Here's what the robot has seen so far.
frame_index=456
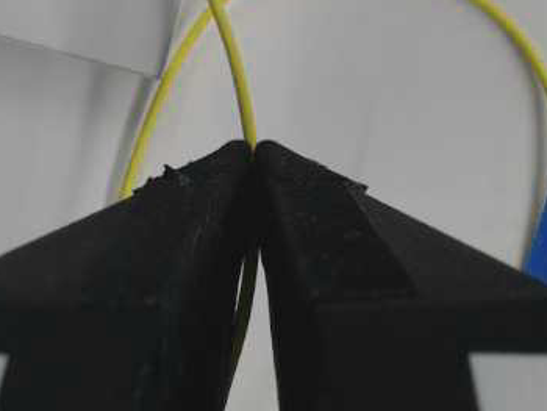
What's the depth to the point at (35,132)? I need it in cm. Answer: 21.2 cm
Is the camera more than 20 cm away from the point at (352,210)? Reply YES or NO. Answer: NO
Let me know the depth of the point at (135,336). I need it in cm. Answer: 7.2 cm
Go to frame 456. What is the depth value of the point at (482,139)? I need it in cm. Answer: 22.5 cm
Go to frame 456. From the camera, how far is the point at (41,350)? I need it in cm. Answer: 7.1 cm
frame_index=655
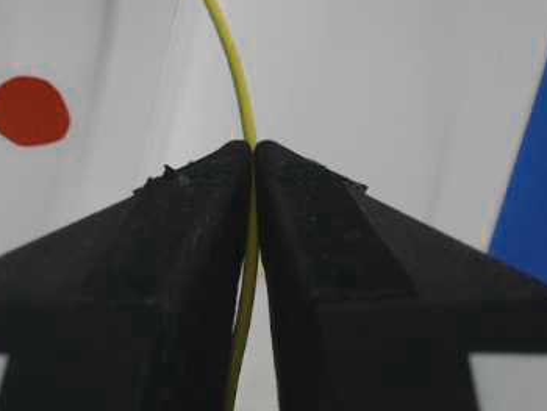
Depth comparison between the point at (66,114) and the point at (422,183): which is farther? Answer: the point at (422,183)
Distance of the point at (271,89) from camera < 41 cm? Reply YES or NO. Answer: YES
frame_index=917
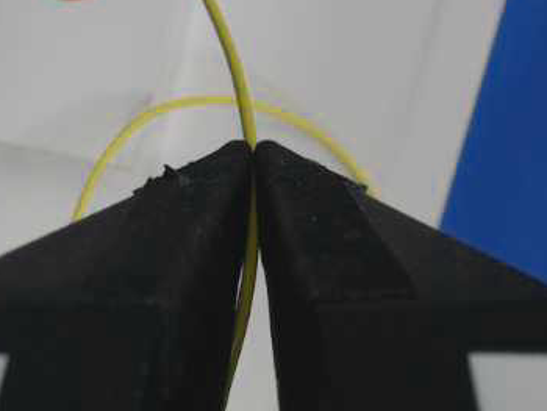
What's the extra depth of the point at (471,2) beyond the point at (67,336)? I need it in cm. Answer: 20.3 cm
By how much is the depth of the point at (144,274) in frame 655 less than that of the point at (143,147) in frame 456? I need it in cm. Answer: 12.3 cm
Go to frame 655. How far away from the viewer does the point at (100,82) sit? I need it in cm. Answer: 20.9 cm
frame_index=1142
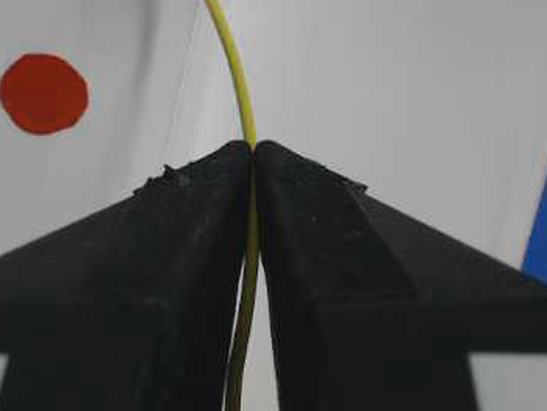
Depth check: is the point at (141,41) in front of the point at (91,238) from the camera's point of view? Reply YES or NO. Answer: NO
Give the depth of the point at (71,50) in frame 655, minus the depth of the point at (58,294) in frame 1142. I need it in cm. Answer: 12.7 cm
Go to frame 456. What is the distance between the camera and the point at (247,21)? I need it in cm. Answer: 21.3 cm
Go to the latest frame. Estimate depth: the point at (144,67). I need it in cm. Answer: 19.3 cm
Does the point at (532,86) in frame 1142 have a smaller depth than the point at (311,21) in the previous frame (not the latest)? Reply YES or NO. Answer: YES
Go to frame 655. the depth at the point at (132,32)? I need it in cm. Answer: 20.5 cm
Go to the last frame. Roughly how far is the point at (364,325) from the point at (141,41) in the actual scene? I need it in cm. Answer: 12.7 cm
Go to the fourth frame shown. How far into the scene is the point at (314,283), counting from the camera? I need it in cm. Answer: 8.9 cm
